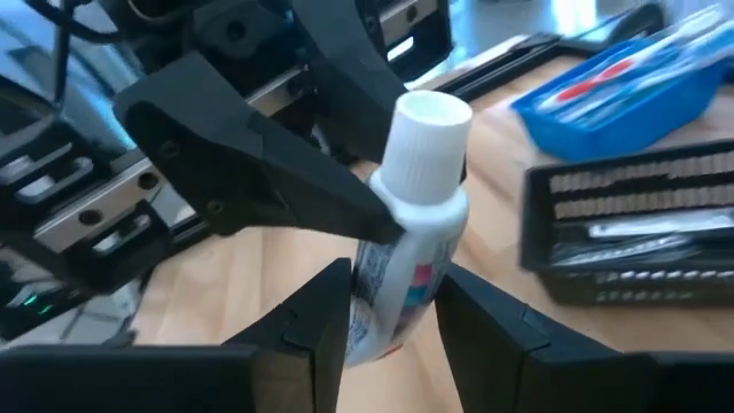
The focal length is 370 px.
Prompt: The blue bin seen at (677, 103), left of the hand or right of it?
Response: Right.

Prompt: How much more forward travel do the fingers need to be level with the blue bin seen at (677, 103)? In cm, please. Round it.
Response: Roughly 25 centimeters.

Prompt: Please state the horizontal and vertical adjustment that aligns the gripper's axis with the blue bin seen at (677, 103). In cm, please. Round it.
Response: Right by 27 centimeters / up by 3 centimeters.

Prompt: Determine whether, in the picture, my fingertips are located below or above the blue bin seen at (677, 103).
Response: Below.

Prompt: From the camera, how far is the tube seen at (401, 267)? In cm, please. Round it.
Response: Roughly 9 centimeters.

